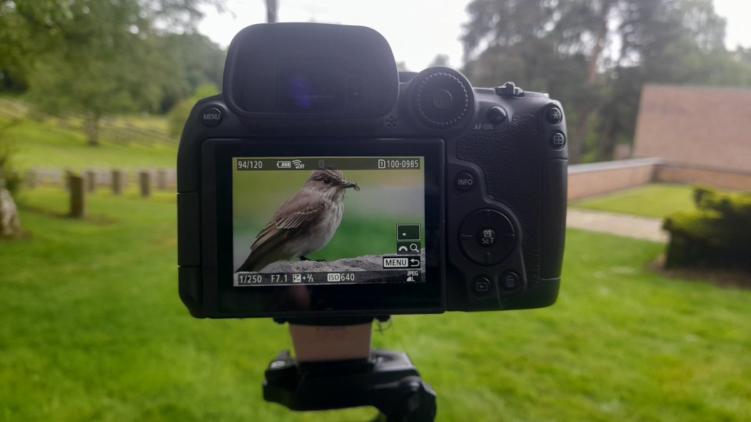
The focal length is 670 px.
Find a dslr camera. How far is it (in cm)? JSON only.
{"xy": [367, 185], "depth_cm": 21.9}
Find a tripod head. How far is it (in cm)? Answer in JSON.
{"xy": [346, 372], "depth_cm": 25.9}
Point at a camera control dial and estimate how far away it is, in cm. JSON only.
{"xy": [487, 236], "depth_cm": 22.4}
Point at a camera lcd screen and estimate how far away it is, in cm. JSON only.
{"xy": [328, 221], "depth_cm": 22.6}
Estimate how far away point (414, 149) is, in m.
0.22
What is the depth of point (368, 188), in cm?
22.0
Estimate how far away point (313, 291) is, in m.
0.22
